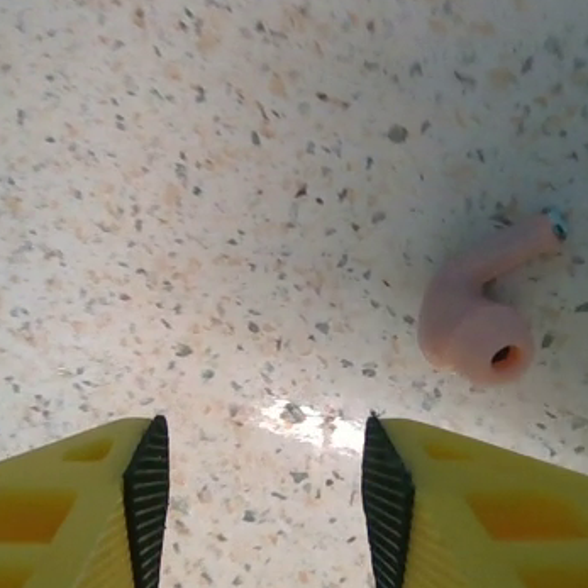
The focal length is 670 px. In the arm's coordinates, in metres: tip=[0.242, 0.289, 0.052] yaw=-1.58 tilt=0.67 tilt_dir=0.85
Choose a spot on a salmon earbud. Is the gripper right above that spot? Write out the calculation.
Salmon earbud: pixel (473, 334)
Where the gripper would land: (376, 372)
Offset right in the image ≈ 0.020 m
Offset up in the image ≈ 0.011 m
Image right, in the arm's axes = (cos(yaw), sin(yaw)) = (cos(-1.58), sin(-1.58)) = (-0.009, -1.000)
Image up, in the arm's axes = (-sin(yaw), cos(yaw)) = (1.000, -0.009)
Move = offset right * image right + offset up * image up = 0.020 * (-0.009, -1.000) + 0.011 * (1.000, -0.009) = (0.011, -0.020) m
Goal = tip + move = (0.242, 0.289) + (0.011, -0.020) = (0.253, 0.269) m
Length of the move = sqrt(0.011^2 + (-0.020)^2) = 0.023 m
Lined up (within 0.02 m)? 0.023 >= 0.02, so no
